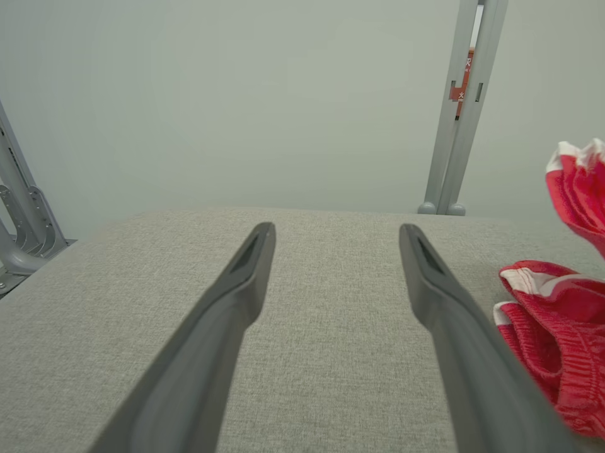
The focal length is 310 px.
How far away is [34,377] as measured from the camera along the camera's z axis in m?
0.22

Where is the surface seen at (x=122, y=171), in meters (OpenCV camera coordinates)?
(-0.427, -0.132, 0.759)

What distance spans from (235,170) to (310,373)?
0.58 metres

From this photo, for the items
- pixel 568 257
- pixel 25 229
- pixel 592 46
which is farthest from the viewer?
pixel 25 229

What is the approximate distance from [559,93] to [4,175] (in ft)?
4.16

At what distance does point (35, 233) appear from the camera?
0.89 meters

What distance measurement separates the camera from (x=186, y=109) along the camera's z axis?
2.151 ft

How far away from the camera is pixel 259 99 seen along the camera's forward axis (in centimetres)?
62.3

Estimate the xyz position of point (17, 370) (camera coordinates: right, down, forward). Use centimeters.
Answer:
(-20.3, 10.3, 22.8)

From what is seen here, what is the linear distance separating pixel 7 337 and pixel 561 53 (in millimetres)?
842

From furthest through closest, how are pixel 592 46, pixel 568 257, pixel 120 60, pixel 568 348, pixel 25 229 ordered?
pixel 25 229
pixel 120 60
pixel 592 46
pixel 568 257
pixel 568 348

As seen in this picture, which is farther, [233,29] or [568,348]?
[233,29]

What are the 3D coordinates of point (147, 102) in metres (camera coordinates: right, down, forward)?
(-0.325, -0.261, 0.660)

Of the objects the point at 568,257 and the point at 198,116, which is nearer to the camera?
the point at 568,257

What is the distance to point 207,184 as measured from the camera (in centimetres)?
74.6

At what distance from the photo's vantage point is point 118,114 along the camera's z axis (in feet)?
2.24

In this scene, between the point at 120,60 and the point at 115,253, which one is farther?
the point at 120,60

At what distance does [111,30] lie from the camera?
59.2 centimetres

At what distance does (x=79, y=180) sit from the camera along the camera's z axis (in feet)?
2.60

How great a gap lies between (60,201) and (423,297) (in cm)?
100.7

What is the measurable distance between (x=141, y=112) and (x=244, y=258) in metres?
0.71

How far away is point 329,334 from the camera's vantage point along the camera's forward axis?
0.760 ft

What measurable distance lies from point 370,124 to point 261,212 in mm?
337
